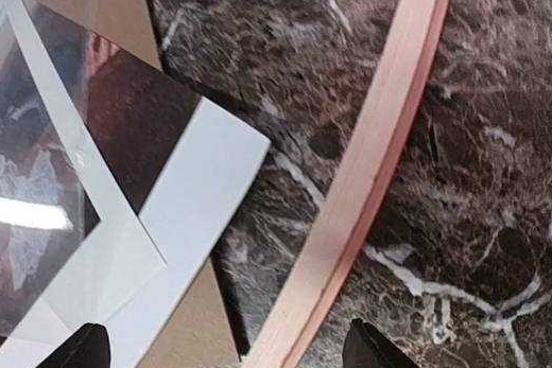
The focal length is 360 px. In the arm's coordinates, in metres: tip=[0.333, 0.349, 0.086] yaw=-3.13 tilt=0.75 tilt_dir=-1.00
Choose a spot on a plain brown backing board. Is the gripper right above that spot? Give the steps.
Plain brown backing board: pixel (196, 337)
Going straight down, the gripper lands at: (286, 306)
Error right in the image ≈ -0.056 m
Error up in the image ≈ -0.027 m
Image right, in the arm's axes = (cos(yaw), sin(yaw)) = (cos(-3.13), sin(-3.13)) = (-1.000, -0.012)
Image up, in the arm's axes = (-sin(yaw), cos(yaw)) = (0.012, -1.000)
Move = error right × image right + error up × image up = -0.056 × (-1.000, -0.012) + (-0.027) × (0.012, -1.000) = (0.056, 0.028) m
Target = tip + move = (0.333, 0.349) + (0.056, 0.028) = (0.389, 0.377) m
Distance to move = √(0.056² + 0.028²) = 0.063 m
Lined up (within 0.02 m)? 0.063 ≥ 0.02, so no
